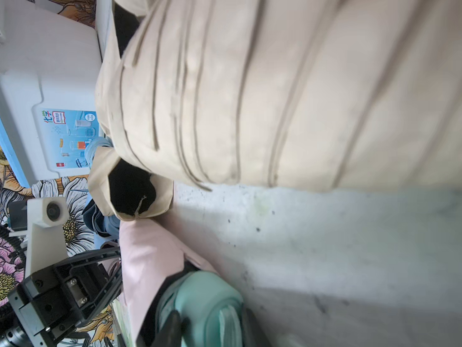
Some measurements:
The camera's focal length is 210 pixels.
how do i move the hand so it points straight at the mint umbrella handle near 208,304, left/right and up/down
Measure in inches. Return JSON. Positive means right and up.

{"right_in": -0.1, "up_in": 0.5}

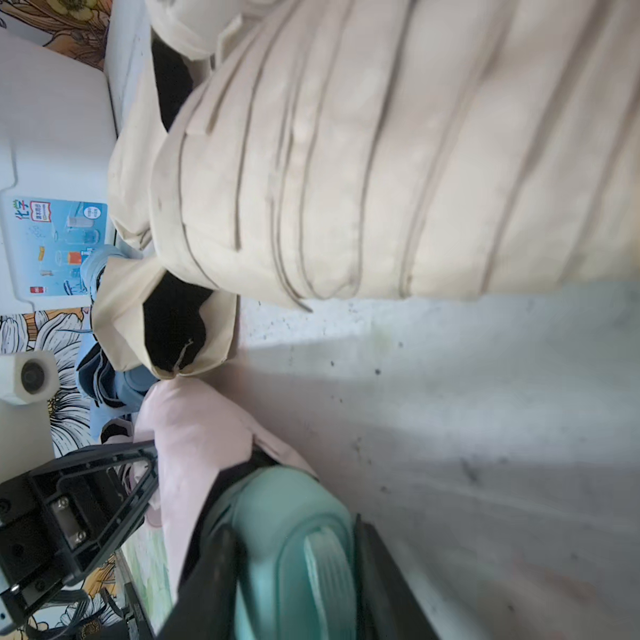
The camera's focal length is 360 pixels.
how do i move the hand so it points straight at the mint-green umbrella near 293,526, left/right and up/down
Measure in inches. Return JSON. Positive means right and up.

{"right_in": -0.1, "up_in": 0.7}

